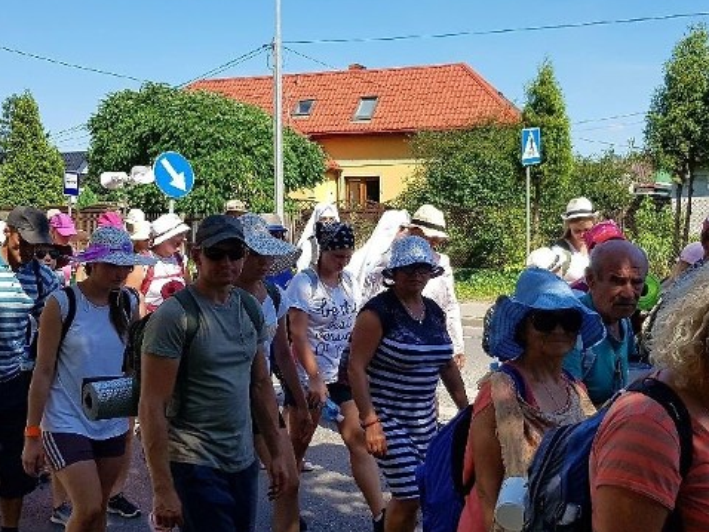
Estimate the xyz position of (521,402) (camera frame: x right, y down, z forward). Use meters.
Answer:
(0.50, 0.41, 2.93)

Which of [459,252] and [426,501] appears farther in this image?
[459,252]

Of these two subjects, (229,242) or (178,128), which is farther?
(178,128)

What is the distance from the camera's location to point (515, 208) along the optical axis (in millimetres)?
20968

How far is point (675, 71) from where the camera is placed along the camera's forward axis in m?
24.4

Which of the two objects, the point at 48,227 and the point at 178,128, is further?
the point at 178,128

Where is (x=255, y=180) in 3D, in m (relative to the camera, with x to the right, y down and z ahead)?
(-2.32, -2.02, 22.85)

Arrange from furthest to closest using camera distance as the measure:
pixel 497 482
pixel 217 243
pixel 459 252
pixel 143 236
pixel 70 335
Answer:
pixel 459 252 > pixel 143 236 > pixel 70 335 > pixel 217 243 > pixel 497 482

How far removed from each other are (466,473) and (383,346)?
135cm

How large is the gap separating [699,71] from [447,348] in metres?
22.0

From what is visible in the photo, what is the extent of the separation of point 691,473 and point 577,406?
1.24 metres

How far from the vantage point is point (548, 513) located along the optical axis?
2081mm

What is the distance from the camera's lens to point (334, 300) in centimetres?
557

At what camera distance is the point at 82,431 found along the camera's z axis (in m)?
4.25

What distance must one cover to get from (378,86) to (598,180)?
17.0 m

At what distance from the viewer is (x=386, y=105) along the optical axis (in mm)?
38659

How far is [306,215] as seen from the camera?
2357 cm

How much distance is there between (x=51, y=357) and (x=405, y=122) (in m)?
33.9

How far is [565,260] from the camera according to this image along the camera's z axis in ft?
23.7

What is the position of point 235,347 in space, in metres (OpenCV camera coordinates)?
(-0.45, 0.30, 3.64)

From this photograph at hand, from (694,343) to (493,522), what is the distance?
1.19 m

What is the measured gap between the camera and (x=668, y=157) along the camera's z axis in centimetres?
2496

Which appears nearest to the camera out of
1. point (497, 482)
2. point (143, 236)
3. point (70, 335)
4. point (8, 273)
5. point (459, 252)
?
point (497, 482)
